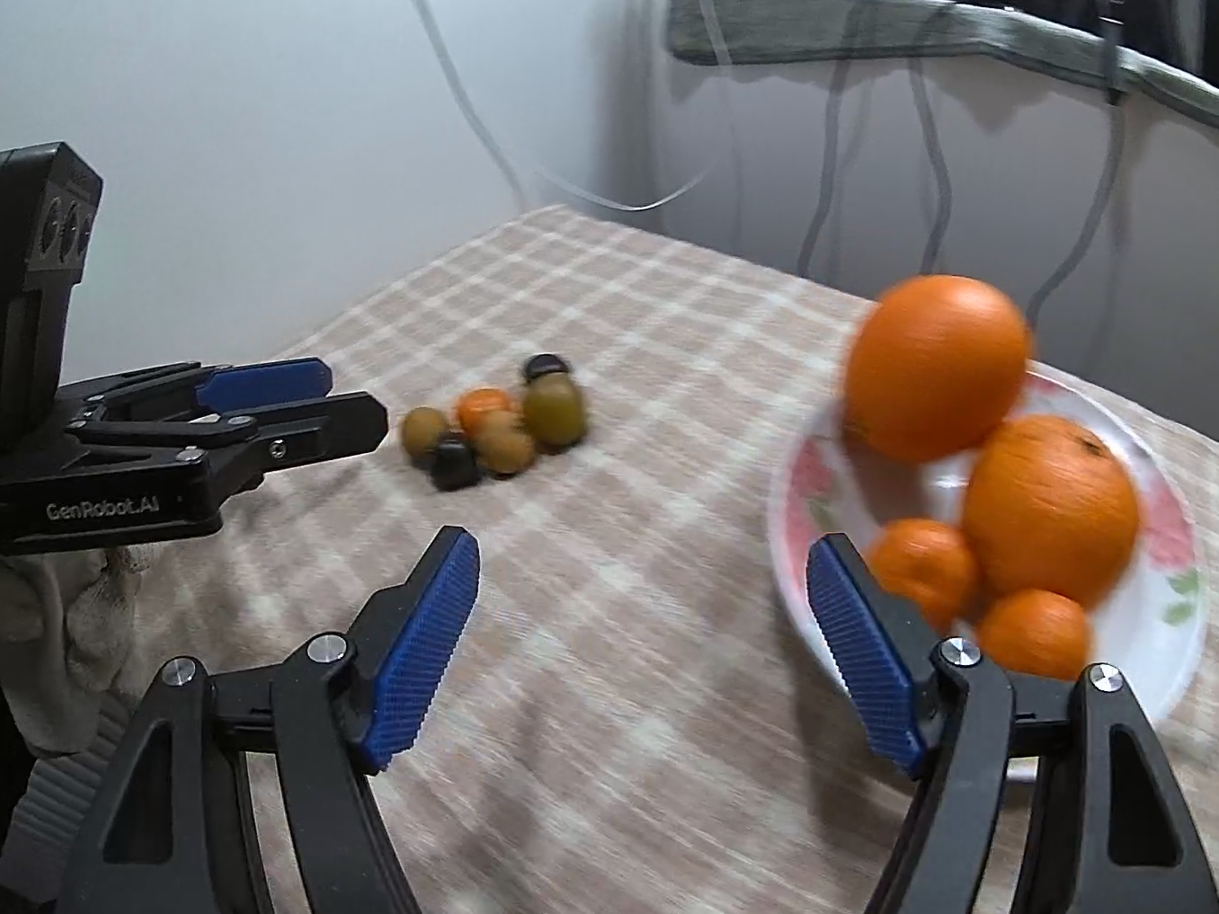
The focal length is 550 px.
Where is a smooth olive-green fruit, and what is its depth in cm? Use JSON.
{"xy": [552, 409], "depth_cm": 24.2}
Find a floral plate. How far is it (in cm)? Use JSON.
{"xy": [831, 486], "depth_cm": 18.9}
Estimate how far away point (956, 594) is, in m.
0.135
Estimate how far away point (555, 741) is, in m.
0.146
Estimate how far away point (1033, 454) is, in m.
0.139
